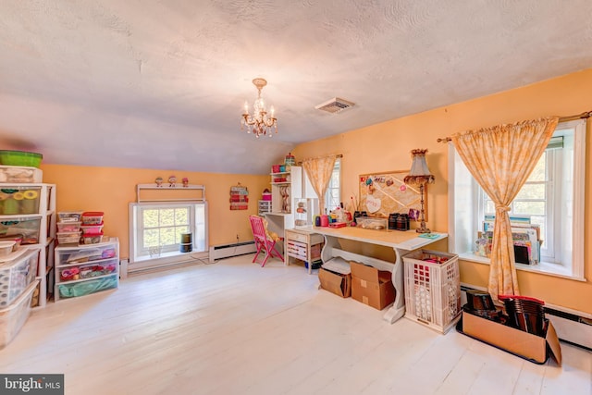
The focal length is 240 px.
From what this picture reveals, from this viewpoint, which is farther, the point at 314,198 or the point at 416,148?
the point at 314,198

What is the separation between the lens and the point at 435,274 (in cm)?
214

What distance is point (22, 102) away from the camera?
7.45 feet

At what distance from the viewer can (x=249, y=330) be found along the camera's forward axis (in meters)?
2.14

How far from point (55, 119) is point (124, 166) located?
106 cm

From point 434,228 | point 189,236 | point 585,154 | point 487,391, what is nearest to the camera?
point 487,391

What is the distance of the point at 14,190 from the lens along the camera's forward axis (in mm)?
2475

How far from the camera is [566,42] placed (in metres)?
1.50

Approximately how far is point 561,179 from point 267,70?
2.78 metres

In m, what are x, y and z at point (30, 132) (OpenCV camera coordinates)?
(-2.99, -0.73, 2.67)

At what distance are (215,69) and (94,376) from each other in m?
2.32

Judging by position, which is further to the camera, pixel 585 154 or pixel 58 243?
pixel 58 243

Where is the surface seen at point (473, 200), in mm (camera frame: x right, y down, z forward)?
(2016, 32, 2703)

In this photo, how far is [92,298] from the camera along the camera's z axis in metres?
2.81

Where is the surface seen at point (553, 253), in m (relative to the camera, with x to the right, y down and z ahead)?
(2.42, 0.53, 2.23)

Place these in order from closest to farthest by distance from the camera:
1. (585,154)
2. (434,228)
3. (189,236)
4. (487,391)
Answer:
(487,391) < (585,154) < (434,228) < (189,236)

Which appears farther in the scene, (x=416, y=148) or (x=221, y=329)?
(x=416, y=148)

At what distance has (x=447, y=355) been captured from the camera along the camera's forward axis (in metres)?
1.79

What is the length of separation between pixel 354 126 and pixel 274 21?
2226mm

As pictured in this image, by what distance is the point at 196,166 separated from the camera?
161 inches

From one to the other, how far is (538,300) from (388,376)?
139cm

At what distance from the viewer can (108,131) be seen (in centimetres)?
293

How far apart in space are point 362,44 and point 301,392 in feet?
7.32
